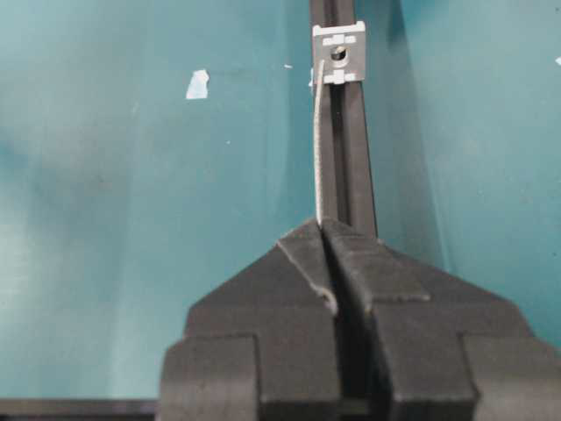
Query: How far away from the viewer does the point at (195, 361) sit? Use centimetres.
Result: It's about 7.4 centimetres away.
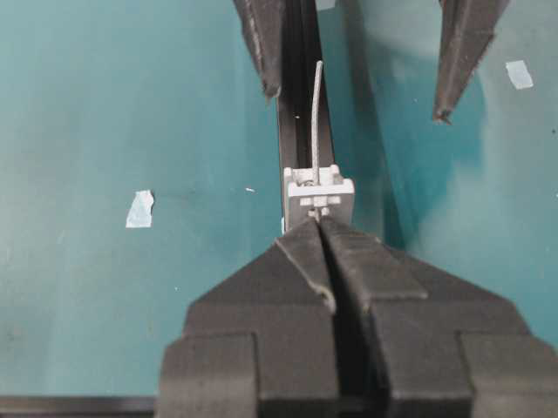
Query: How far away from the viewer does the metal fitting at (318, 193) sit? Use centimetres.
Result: It's about 17.5 centimetres away.
